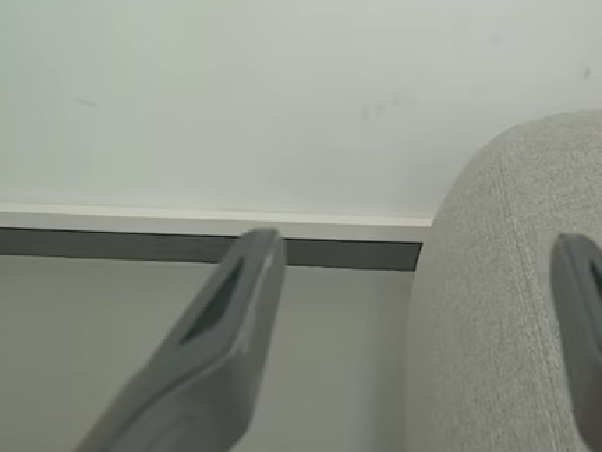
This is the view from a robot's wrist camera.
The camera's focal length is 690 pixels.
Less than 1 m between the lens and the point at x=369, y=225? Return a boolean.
True
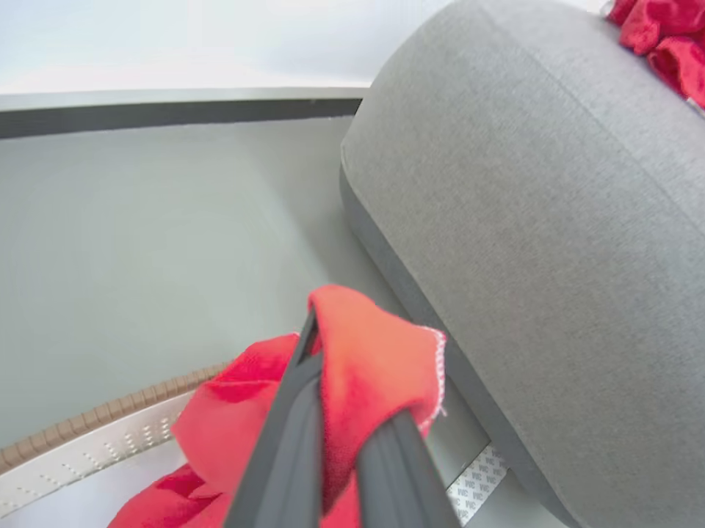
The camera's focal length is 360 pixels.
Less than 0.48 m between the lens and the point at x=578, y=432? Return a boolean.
True
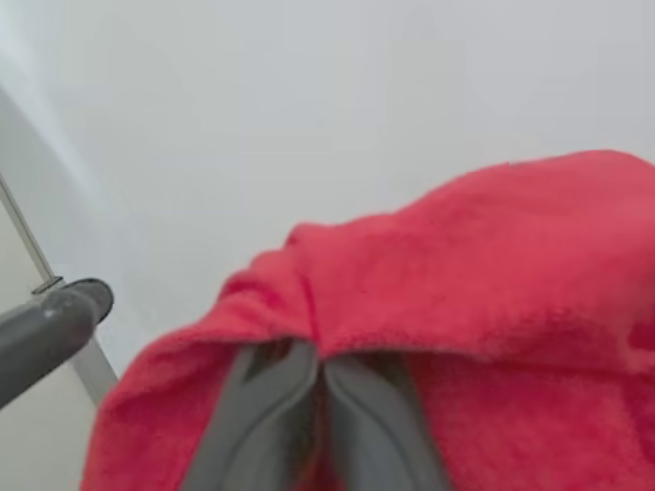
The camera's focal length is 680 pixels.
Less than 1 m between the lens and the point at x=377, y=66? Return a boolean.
True
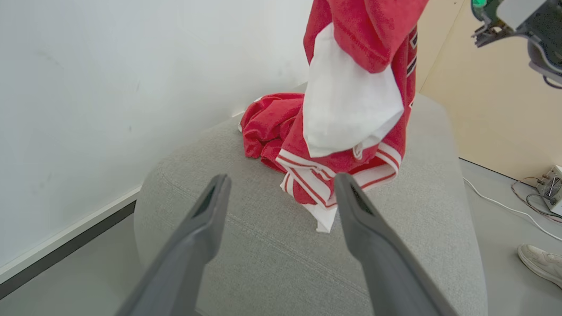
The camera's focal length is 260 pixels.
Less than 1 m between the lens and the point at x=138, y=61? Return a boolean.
True
